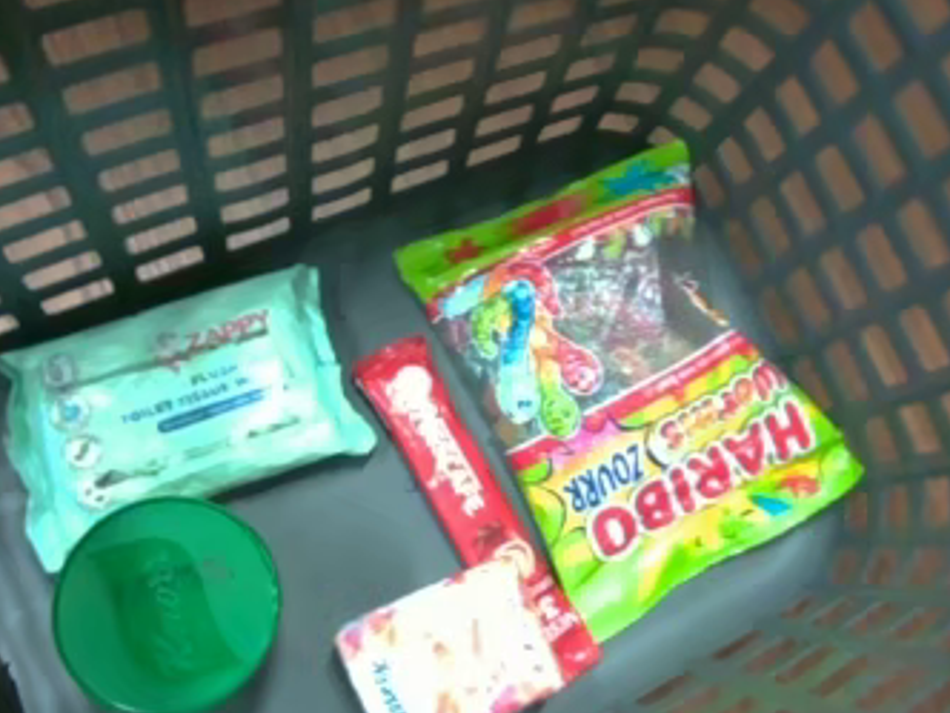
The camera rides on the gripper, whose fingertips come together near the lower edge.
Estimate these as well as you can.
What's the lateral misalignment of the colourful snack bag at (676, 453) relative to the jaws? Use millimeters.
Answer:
72 millimeters right.
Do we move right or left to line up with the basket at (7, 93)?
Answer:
Left.
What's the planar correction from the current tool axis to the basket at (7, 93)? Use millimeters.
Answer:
126 millimeters left, 32 millimeters up.
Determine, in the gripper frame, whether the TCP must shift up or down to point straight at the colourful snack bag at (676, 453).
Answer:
Down.
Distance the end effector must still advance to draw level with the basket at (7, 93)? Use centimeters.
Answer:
17.0 centimeters.
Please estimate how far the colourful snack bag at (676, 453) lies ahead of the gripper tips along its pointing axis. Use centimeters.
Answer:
26.1 centimeters.
